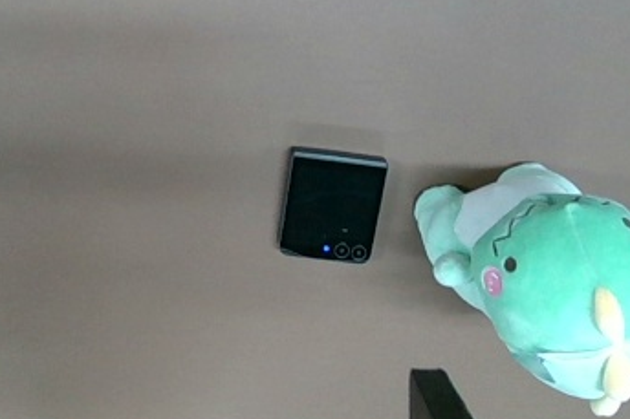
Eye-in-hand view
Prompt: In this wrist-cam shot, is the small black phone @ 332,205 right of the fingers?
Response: yes

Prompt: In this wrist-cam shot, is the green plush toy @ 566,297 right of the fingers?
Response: yes

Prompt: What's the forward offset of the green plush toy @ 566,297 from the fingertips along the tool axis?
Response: Estimated 19.7 centimetres.

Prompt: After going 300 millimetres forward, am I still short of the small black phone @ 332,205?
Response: yes

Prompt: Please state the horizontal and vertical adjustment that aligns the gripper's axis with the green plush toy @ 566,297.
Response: It's 17.9 centimetres right and 5.2 centimetres down.

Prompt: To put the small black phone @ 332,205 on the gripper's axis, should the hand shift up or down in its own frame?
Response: Move down.

